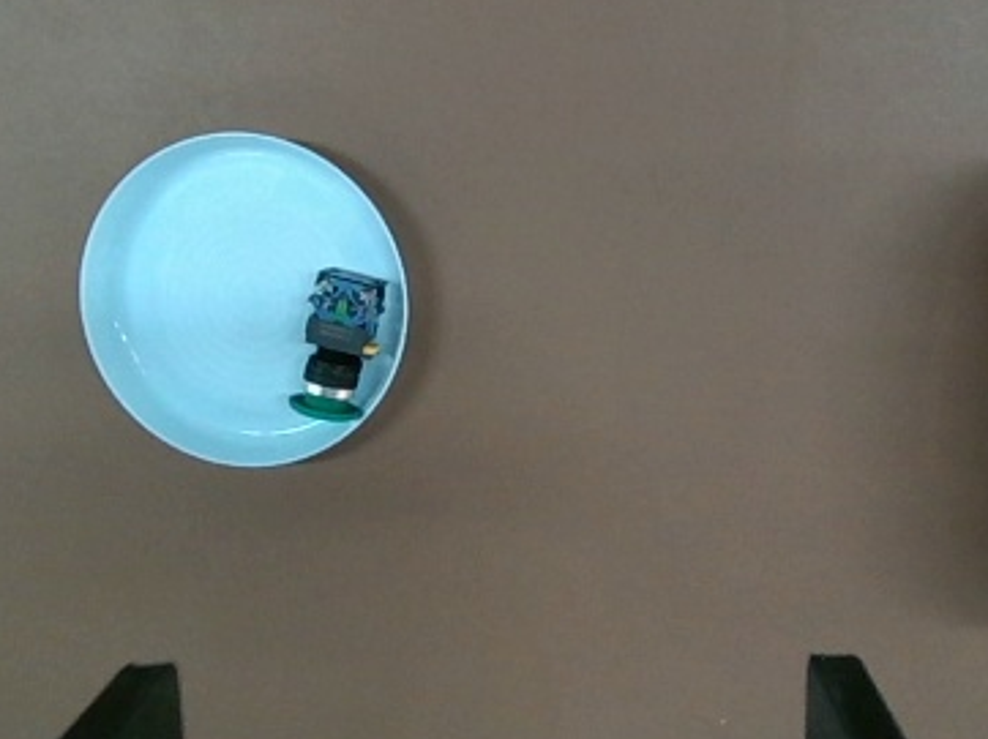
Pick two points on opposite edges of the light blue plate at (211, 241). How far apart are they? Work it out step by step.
True size ≈ 17.9 cm
Edge pixels: (132, 413), (356, 189)
Size in the image = √((356 − 132)² + (413 − 189)²) = 317 px
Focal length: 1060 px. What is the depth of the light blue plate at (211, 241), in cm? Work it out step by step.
Depth = focal length × true size ÷ size in the image = 1060 × 17.9 ÷ 317 = 59.9 cm
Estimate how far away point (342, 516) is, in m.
0.604
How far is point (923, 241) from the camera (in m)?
0.555
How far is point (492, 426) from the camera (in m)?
0.589
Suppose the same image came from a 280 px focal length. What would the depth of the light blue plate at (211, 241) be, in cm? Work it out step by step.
Depth = focal length × true size ÷ size in the image = 280 × 17.9 ÷ 317 = 15.8 cm
